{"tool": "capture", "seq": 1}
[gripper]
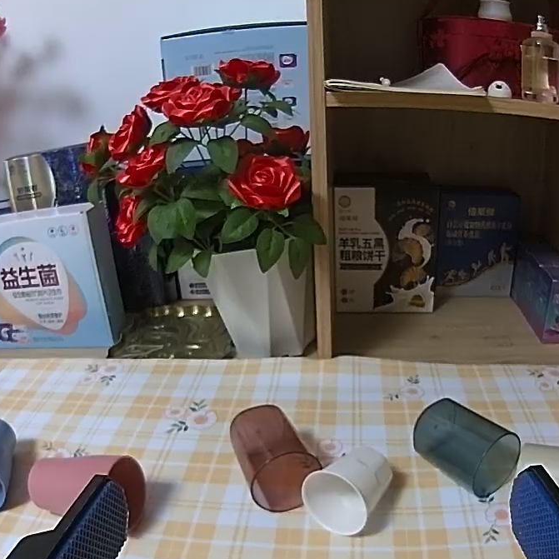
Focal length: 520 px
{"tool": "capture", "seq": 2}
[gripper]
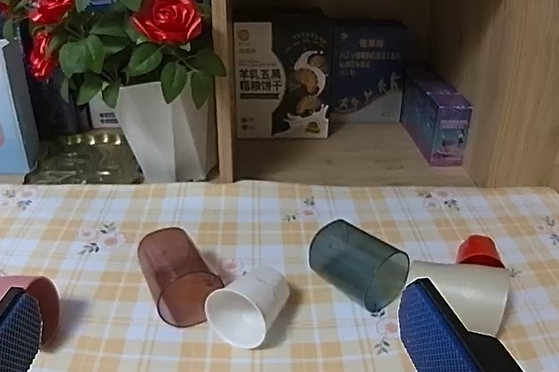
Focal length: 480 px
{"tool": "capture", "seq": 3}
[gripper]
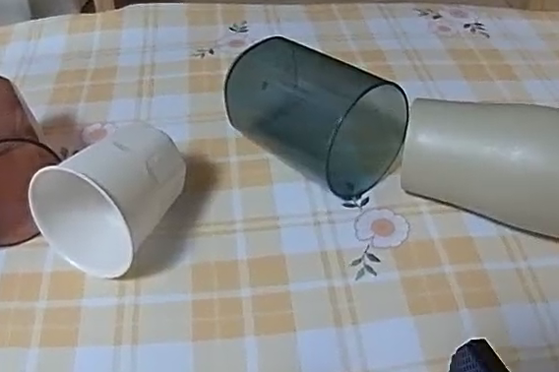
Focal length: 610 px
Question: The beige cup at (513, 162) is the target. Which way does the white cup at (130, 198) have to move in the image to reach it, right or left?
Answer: right

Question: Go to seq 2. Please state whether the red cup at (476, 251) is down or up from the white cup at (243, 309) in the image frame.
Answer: up

